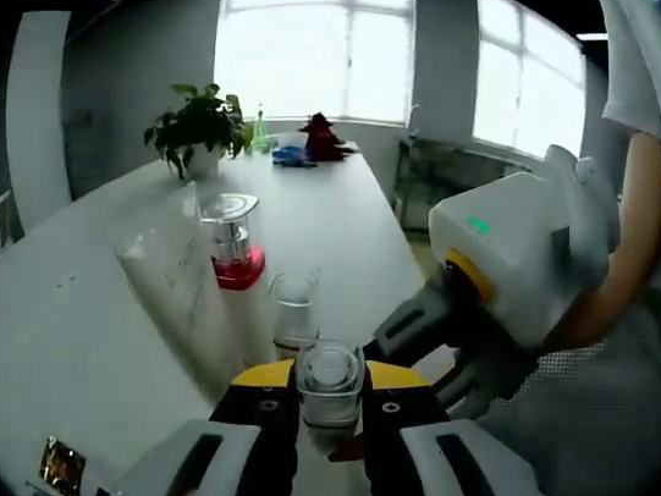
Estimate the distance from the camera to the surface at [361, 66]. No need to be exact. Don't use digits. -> One hundred eighty-three centimetres.
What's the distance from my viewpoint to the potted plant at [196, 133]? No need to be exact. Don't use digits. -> Sixty-nine centimetres.
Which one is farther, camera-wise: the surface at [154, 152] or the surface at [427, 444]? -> The surface at [154, 152].
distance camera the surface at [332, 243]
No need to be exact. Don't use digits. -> Forty-four centimetres.
